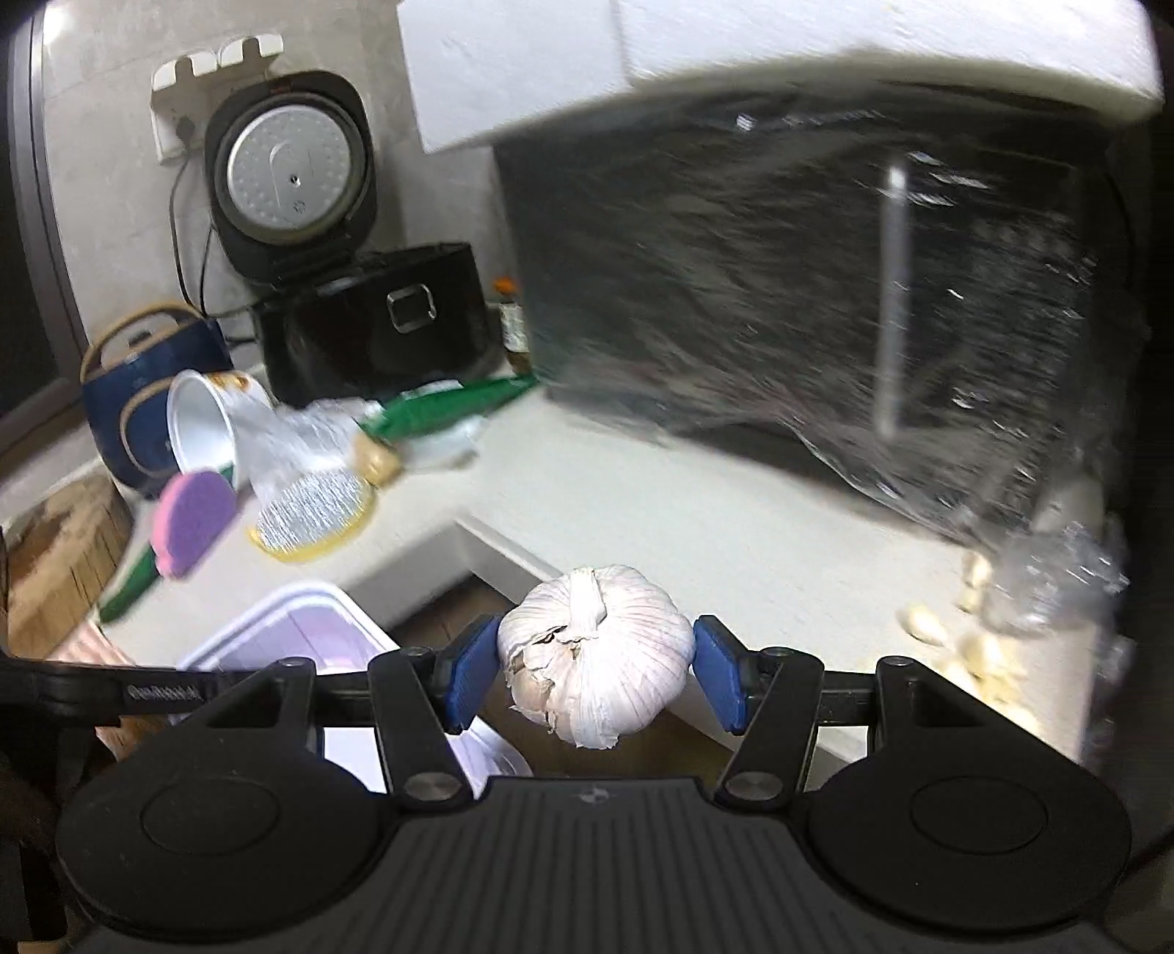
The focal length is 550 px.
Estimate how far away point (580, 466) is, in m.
0.43
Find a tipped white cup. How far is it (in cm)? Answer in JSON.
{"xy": [199, 434], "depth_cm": 51.0}
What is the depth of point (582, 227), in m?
0.38
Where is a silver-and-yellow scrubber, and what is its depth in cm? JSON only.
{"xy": [316, 514], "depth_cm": 42.2}
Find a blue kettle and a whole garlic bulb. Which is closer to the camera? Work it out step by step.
Blue kettle: pixel (140, 368), depth ~ 44.9 cm
Whole garlic bulb: pixel (595, 654), depth ~ 12.1 cm
Depths: 12.1 < 44.9
Closer: whole garlic bulb
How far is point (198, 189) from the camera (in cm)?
56.3
